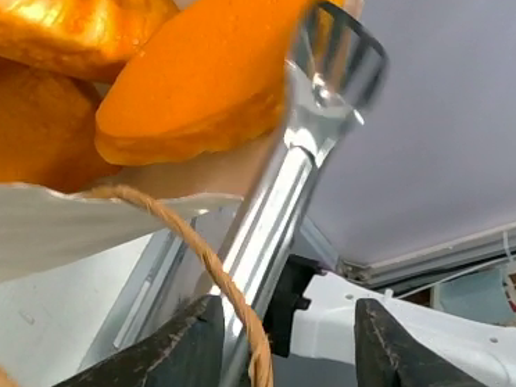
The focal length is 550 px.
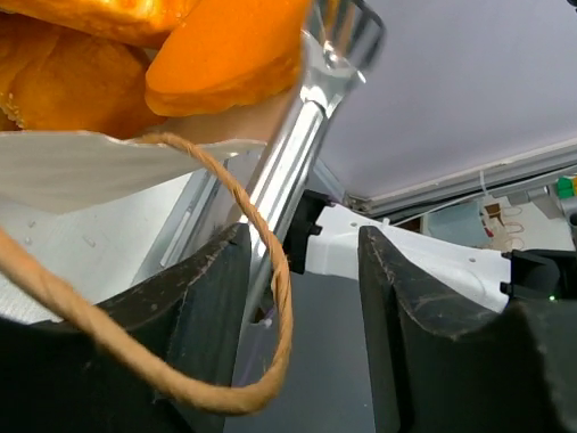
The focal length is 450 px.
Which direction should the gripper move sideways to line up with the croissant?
left
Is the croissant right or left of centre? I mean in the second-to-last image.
left
